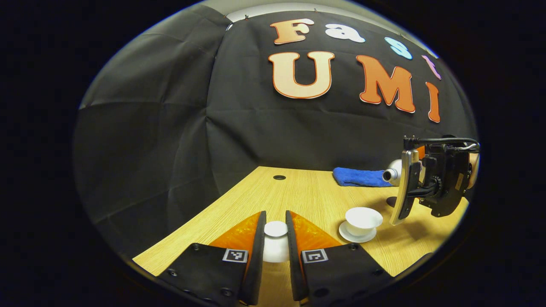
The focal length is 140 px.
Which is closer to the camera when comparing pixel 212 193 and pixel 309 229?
pixel 309 229

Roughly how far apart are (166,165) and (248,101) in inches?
19.21

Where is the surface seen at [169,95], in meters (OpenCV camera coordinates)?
(-0.398, -0.265, 0.354)

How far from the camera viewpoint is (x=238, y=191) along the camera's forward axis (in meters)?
0.438

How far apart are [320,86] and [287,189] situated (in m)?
0.527

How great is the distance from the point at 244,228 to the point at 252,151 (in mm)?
600

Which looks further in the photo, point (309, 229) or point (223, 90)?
point (223, 90)

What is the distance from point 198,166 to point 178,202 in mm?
215

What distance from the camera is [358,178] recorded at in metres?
0.506

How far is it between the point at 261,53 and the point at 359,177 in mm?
835

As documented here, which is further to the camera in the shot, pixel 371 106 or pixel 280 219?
pixel 371 106

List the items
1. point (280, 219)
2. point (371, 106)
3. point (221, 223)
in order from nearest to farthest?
point (221, 223), point (280, 219), point (371, 106)

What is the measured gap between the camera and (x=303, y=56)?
1.559ft

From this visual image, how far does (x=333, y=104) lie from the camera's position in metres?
0.536

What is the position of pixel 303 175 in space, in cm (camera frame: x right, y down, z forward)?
(14.4, 10.3, 63.4)

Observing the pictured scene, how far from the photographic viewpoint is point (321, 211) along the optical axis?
0.328 meters

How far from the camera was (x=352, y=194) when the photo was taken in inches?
16.39

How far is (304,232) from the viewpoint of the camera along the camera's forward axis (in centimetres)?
9.8

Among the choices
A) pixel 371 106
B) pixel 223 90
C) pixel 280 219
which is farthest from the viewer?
pixel 223 90

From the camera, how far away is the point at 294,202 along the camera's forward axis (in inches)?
15.01

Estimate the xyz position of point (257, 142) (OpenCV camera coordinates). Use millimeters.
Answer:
(-83, -80, 669)

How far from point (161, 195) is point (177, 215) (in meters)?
0.132

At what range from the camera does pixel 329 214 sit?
12.28 inches
